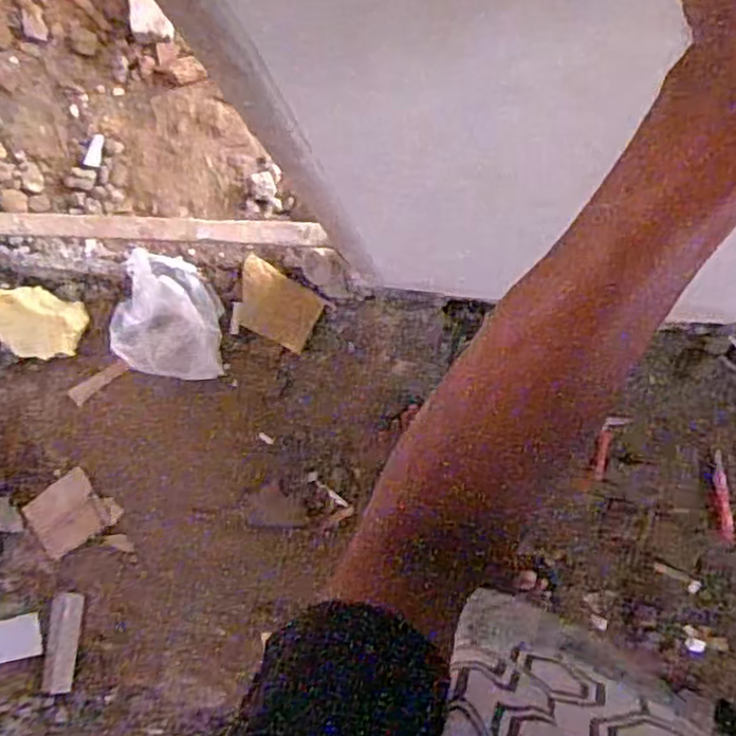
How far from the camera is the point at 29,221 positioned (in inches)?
54.65

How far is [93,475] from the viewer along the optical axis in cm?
141.1

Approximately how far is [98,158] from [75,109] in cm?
10.6

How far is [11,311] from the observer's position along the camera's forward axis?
1378 mm

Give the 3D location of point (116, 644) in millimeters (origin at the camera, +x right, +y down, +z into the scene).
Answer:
(-489, 538, 1429)

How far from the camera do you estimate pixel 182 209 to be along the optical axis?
1470 mm

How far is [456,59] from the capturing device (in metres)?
0.644

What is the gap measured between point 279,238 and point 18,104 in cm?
62.7

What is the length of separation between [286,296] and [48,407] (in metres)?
0.508

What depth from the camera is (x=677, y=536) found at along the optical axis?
38.0 cm

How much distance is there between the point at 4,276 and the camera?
143.3 cm

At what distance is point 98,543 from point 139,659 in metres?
0.245

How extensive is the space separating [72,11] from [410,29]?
1132 millimetres

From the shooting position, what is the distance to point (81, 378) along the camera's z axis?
1453 mm

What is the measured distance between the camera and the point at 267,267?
1369 mm

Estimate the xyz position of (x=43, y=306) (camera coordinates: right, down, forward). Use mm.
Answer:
(-608, -115, 1401)

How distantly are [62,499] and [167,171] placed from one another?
2.175 feet

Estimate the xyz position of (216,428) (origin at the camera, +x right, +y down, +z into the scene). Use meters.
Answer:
(-0.301, 0.121, 1.468)
